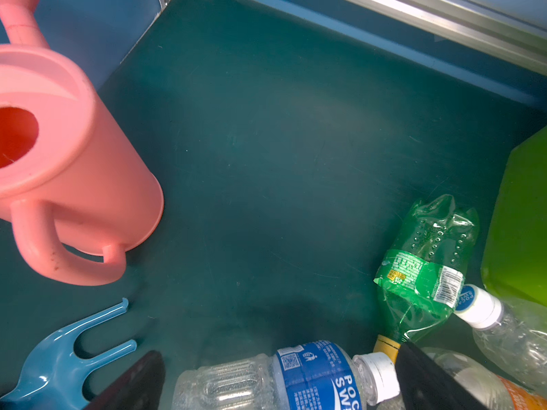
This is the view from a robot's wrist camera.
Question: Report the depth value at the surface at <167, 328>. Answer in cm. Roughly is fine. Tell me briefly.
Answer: Measured from the camera, the surface at <167, 328> is 20 centimetres away.

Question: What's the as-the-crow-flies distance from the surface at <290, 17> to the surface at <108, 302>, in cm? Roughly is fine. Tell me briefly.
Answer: Measured point to point, the surface at <290, 17> and the surface at <108, 302> are 42 centimetres apart.

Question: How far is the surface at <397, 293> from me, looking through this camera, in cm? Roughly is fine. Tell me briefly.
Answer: Measured from the camera, the surface at <397, 293> is 20 centimetres away.

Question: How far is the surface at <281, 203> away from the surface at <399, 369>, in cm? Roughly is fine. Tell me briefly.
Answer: The 3D distance between the surface at <281, 203> and the surface at <399, 369> comes to 18 centimetres.

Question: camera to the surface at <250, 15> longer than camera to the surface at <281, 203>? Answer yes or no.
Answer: yes

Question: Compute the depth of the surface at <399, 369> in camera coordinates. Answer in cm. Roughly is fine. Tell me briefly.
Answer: The estimated depth of the surface at <399, 369> from the camera is 8 centimetres.

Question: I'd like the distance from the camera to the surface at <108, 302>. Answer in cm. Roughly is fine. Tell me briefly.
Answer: The depth of the surface at <108, 302> is 20 centimetres.

